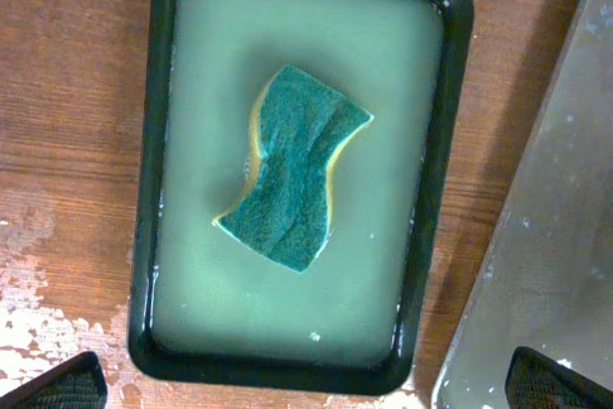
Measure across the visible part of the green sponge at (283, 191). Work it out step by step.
Real size ≈ 11.3 cm
Edges: (261, 252), (323, 84)
Size in the image = sqrt((323 - 261)^2 + (252 - 84)^2) = 179 px
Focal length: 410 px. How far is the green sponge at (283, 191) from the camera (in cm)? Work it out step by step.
Depth = focal length * real size / size in the image = 410 * 11.3 / 179 = 25.9 cm
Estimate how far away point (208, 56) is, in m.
0.27
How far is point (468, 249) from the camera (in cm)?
31.0
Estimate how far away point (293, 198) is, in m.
0.26
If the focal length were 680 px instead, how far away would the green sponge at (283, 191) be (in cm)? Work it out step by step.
Depth = focal length * real size / size in the image = 680 * 11.3 / 179 = 42.9 cm
